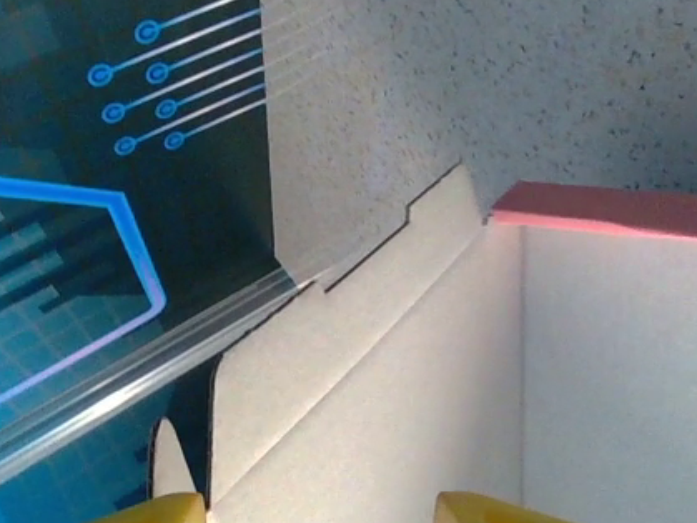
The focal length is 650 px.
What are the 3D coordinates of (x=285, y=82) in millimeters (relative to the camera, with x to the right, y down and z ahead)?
(-49, -136, 499)

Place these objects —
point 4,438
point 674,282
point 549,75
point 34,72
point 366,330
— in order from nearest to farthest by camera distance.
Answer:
point 366,330, point 674,282, point 549,75, point 34,72, point 4,438

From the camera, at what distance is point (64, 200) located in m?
0.501

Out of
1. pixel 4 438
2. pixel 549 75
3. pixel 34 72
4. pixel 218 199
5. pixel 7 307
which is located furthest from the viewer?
pixel 4 438

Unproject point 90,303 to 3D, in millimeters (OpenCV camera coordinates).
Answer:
(-254, 42, 625)

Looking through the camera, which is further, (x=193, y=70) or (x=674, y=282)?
(x=193, y=70)

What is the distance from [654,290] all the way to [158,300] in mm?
583

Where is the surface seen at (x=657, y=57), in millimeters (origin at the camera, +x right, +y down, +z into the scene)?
(105, -69, 229)

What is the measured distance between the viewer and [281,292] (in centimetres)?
80.3

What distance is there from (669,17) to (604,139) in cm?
5.7

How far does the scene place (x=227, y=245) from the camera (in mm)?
695

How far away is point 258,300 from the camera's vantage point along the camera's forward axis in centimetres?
79.4

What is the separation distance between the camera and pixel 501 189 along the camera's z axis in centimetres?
33.9

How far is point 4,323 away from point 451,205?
516mm

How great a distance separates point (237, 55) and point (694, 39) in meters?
0.354

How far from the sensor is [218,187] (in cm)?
60.8

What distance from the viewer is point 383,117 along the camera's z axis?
1.324 feet

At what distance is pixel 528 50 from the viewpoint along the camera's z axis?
0.908ft

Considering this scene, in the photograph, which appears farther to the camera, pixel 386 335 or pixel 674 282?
pixel 674 282

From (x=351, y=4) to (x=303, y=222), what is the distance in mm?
283

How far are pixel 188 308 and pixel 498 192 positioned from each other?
0.496m

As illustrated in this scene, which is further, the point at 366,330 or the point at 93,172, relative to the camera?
the point at 93,172

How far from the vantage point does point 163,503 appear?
8.3 cm
